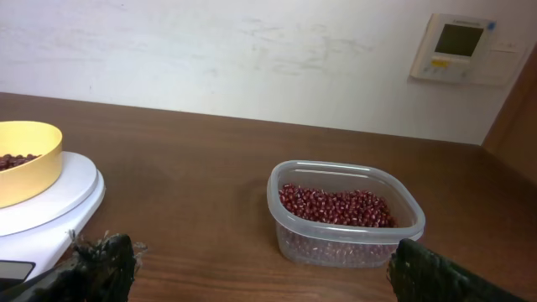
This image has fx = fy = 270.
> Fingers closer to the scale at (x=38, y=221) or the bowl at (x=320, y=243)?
the bowl
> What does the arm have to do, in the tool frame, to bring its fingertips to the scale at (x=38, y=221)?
8.7 inches to the left; 3.9 inches down; 5.4 inches forward
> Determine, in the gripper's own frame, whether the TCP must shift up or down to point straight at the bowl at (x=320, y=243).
down
